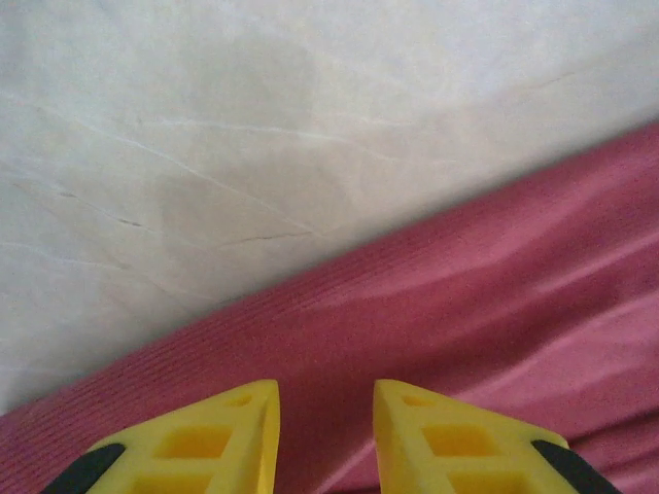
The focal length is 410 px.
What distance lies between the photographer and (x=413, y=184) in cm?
11.4

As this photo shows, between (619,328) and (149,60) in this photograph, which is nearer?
(149,60)

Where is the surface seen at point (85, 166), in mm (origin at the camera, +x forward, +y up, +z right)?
(98, 20, -58)

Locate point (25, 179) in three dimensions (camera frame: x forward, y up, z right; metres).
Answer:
(0.097, 0.017, -0.072)

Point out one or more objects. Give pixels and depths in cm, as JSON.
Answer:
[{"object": "red cloth", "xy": [494, 298], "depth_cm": 12.6}]

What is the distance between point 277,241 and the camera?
113mm

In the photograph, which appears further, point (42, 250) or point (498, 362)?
point (498, 362)

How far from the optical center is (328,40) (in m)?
0.097

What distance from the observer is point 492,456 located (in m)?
0.062

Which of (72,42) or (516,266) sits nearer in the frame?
(72,42)

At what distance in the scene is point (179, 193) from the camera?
0.104 metres

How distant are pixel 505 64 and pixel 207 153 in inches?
3.21

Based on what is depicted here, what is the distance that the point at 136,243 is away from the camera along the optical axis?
0.107 m

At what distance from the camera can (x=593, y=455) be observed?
0.526ft

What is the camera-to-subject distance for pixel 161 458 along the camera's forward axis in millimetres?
60

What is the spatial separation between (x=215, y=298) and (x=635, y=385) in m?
0.162

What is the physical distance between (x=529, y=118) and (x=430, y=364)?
7.9 cm

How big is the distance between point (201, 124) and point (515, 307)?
10.8 cm
